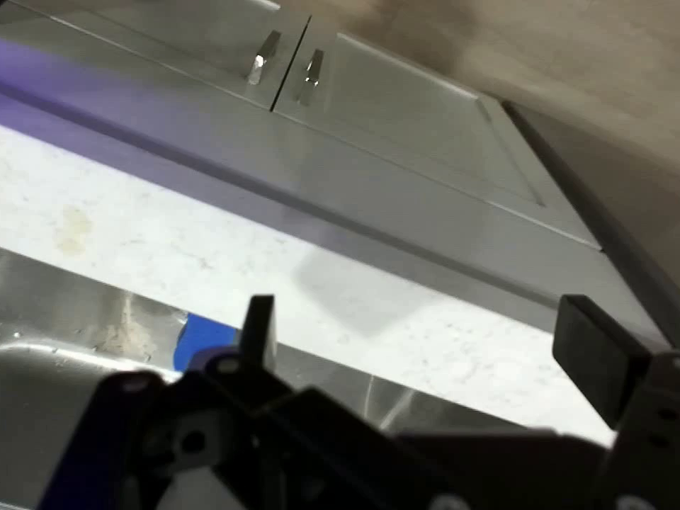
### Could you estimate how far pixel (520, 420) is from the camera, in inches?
17.2 in

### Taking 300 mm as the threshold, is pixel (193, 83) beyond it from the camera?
Yes

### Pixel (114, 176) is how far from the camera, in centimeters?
32.8 cm

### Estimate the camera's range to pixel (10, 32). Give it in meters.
0.461 m

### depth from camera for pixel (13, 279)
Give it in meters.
0.670 m

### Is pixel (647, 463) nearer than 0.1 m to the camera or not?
Yes

